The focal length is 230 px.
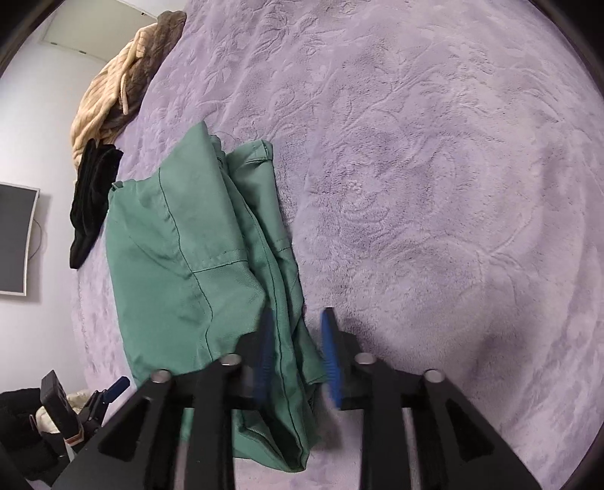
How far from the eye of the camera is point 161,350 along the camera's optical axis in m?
0.185

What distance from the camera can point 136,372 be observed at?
0.197 metres

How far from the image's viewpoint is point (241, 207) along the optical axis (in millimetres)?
165

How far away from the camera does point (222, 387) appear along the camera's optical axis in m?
0.062

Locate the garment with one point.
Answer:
[181,256]

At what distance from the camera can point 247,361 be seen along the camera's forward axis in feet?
0.259

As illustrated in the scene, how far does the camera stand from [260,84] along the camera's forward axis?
0.197 metres

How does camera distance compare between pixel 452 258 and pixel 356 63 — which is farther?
pixel 356 63

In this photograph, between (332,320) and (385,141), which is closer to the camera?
(332,320)

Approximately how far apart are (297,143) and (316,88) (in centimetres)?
5.9

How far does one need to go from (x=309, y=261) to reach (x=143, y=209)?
182 millimetres

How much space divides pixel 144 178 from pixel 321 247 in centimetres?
31.9

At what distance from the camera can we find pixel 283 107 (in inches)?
7.02

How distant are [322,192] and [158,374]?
0.137 meters

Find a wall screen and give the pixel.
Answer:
(15, 234)

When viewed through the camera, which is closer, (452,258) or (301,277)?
(452,258)

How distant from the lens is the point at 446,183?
0.349 ft

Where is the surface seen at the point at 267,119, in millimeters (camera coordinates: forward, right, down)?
(186, -27, -127)

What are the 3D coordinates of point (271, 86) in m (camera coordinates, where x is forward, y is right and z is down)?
(0.189, -0.025, -0.174)
